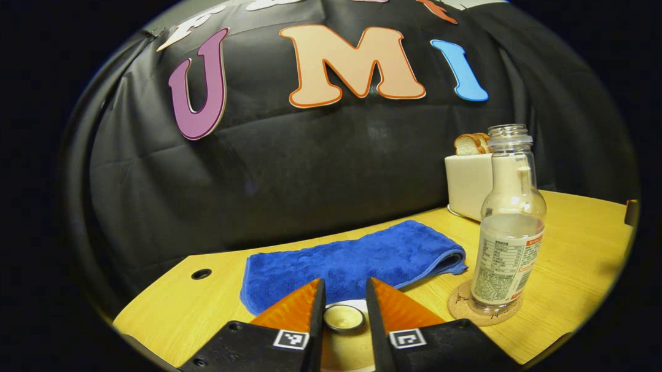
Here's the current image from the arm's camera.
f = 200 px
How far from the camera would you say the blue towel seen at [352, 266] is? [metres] 0.241
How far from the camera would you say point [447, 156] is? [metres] 0.452
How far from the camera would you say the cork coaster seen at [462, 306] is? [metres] 0.133
